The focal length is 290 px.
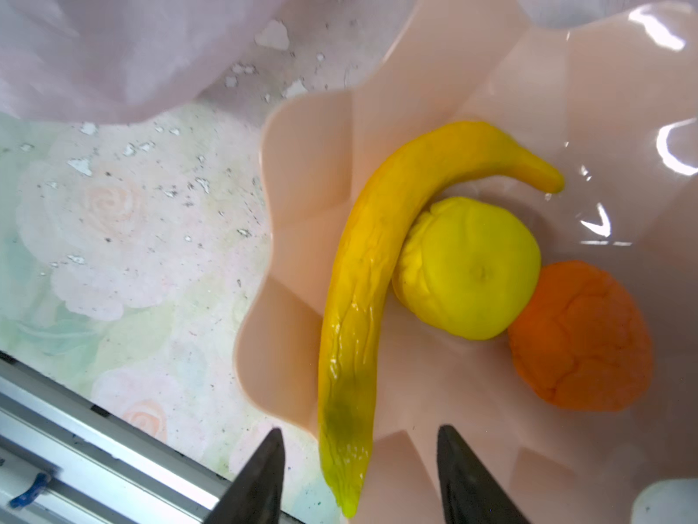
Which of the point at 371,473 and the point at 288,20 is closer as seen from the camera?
the point at 371,473

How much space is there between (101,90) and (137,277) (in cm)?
12.0

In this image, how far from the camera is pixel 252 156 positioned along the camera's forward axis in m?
0.188

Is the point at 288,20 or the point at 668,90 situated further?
the point at 288,20

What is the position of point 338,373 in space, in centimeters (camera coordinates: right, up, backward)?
(-0.4, -4.1, -11.5)

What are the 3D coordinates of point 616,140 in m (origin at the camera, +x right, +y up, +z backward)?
(0.140, 0.059, -0.153)

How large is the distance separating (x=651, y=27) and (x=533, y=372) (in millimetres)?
150

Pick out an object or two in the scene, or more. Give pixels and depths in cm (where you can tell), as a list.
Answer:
- banana (366, 254): 12.1 cm
- lemon (472, 267): 12.4 cm
- bowl (304, 136)
- orange (581, 335): 12.5 cm

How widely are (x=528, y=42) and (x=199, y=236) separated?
20.5 centimetres

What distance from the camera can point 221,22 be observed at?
11.9 cm

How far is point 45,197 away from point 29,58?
14.3 centimetres

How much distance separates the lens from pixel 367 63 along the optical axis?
0.188 meters

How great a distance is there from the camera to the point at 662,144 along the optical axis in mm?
144

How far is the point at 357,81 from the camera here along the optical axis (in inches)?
7.39

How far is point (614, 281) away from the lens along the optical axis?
130 millimetres

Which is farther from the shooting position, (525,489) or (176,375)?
(176,375)

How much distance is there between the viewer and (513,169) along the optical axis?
6.11 inches

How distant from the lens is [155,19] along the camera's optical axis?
0.344 feet
